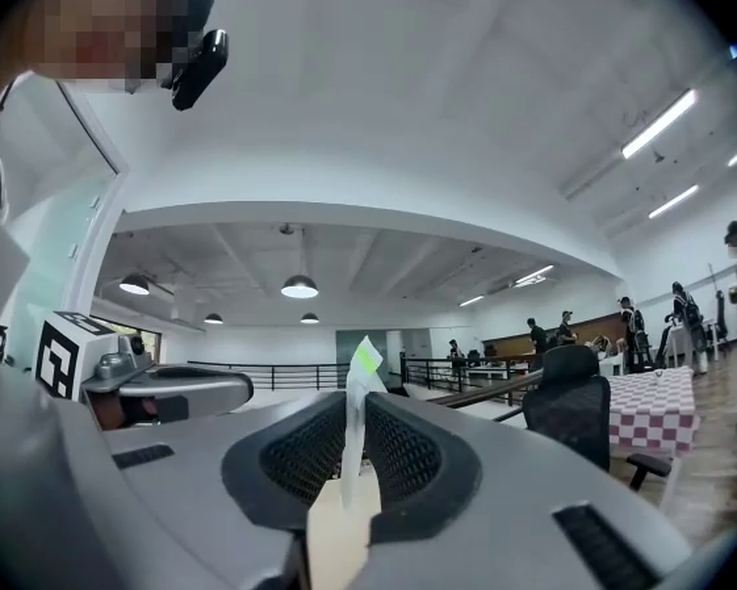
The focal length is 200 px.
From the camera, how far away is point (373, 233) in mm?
3918

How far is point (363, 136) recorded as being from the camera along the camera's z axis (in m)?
1.462

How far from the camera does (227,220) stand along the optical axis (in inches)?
45.41

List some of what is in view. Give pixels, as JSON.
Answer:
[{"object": "straw", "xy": [357, 415]}]

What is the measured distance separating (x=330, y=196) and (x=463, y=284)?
6.131 meters

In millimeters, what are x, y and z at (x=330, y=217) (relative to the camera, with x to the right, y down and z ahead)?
(-257, -531, 1295)

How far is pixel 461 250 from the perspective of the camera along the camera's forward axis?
14.539 ft

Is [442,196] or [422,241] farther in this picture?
[422,241]

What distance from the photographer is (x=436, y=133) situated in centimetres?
180.1

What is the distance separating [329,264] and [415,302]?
3.595 m

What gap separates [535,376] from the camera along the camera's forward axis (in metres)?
1.256

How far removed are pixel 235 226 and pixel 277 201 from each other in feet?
9.963

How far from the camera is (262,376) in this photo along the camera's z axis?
594.7 cm

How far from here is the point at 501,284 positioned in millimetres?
5600

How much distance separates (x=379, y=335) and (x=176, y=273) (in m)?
6.393

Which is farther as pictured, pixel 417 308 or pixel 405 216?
pixel 417 308

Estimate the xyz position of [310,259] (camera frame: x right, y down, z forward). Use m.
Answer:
(-1.440, -0.892, 4.803)
